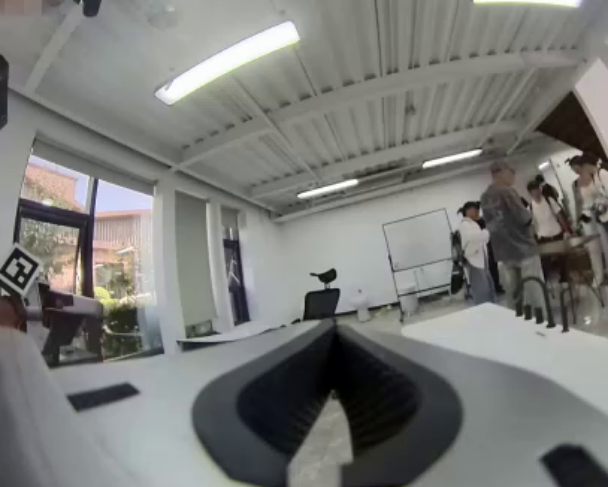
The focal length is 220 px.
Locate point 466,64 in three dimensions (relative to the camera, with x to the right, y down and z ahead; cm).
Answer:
(166.4, -180.9, 149.8)

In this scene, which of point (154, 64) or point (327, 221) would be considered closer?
point (154, 64)

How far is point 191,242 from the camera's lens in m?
3.209

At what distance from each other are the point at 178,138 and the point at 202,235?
1523 millimetres

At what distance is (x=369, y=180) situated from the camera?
4.303 meters

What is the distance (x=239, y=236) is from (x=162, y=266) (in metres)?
1.976

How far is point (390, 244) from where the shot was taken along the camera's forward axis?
383.1 centimetres

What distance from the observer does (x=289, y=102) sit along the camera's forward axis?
2.124 metres

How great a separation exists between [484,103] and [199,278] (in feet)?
16.256

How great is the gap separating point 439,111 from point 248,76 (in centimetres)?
258.7

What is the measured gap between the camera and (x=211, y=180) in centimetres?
328.4

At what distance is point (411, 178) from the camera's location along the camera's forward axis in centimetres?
412.4

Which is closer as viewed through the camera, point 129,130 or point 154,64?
point 154,64

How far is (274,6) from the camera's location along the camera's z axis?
3.435 feet

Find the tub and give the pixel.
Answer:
(562, 347)

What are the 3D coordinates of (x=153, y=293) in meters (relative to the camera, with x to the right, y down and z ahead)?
(-1.926, 0.684, 2.689)

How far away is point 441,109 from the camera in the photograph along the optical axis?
7.949 ft

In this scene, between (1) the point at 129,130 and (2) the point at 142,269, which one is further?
(2) the point at 142,269
